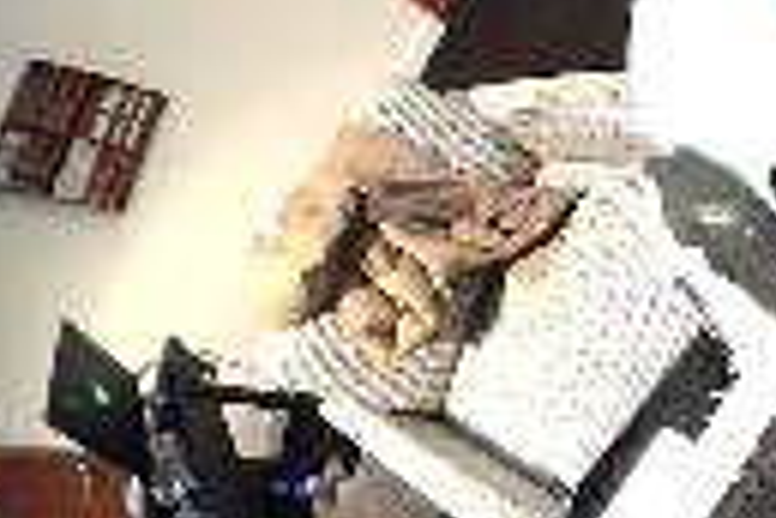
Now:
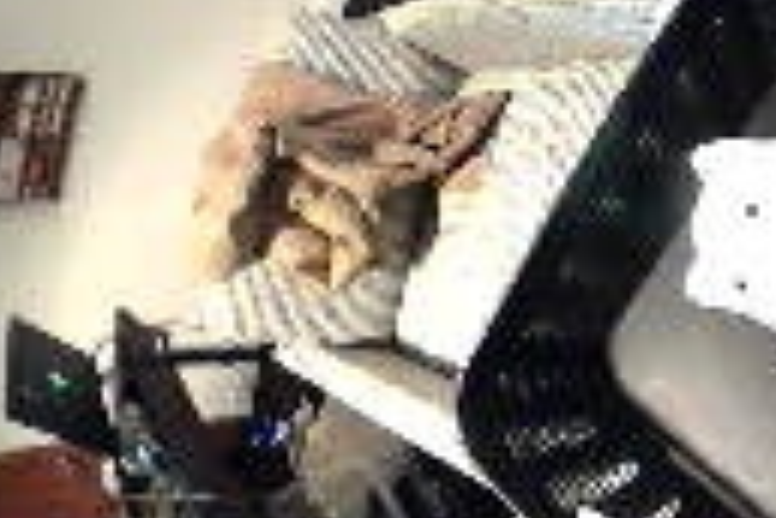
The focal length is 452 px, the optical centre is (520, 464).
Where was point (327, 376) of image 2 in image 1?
[369, 437]
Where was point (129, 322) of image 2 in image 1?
[179, 350]
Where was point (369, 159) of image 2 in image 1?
[447, 236]
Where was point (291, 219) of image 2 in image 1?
[364, 282]
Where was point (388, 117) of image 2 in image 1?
[469, 197]
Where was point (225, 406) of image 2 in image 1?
[259, 450]
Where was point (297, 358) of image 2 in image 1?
[342, 415]
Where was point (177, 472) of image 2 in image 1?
[209, 511]
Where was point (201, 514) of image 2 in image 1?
out of view
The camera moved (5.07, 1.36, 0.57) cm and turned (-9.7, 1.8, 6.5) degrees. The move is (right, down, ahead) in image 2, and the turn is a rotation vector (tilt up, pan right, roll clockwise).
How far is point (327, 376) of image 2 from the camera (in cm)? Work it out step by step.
Match in image 1: (369, 437)
Lens distortion: too large to triangulate
Depth by eye ≈ 83.4 cm
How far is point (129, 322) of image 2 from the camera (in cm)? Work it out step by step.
Match in image 1: (179, 350)
Lens distortion: too large to triangulate
Depth by eye ≈ 93.2 cm
